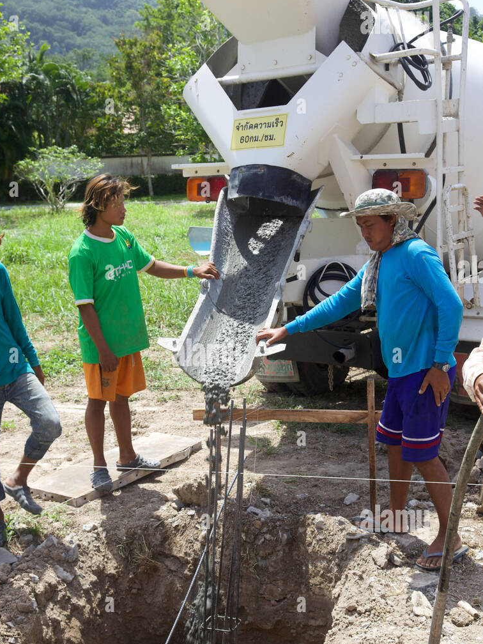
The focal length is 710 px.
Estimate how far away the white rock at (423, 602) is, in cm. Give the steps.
Edges: (420, 591), (420, 616)
Physical size: about 11.9 cm
Size in the image = 616 - 591 = 25 px
Distance = focal length * physical size / size in the image = 710 * 11.9 / 25 = 338.0 cm
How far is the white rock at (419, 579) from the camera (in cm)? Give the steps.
Edges: (404, 578), (438, 582)
Physical size: about 16.4 cm
Size in the image = sqrt((438 - 404)^2 + (582 - 578)^2) = 34 px
Distance = focal length * physical size / size in the image = 710 * 16.4 / 34 = 342.5 cm
